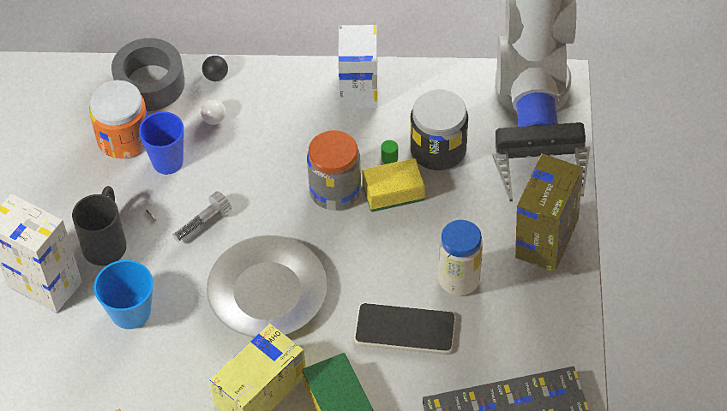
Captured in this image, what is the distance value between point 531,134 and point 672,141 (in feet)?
3.267

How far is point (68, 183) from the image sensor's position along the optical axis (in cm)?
258.5

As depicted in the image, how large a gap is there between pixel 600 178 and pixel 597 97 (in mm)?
207

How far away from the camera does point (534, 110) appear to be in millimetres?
2476

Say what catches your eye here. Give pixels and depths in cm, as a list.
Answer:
- mug (99, 228): 252.9 cm
- jar (117, 118): 252.6 cm

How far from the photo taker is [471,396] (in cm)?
234.3

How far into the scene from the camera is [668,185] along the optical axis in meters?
3.319

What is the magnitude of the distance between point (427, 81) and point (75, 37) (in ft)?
3.778

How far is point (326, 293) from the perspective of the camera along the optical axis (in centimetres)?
246.4

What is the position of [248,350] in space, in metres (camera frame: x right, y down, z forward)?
(-0.162, 0.204, 2.321)

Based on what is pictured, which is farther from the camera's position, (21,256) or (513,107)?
(513,107)

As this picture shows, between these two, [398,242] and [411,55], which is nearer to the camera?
[398,242]

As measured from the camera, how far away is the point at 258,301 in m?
2.453

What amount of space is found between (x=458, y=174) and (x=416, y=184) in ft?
0.298

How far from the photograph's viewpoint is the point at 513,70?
2512 mm

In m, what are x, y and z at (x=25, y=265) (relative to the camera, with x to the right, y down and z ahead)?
(-0.486, 0.087, 2.374)

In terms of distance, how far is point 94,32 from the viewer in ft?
11.718

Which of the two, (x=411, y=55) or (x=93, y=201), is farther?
(x=411, y=55)
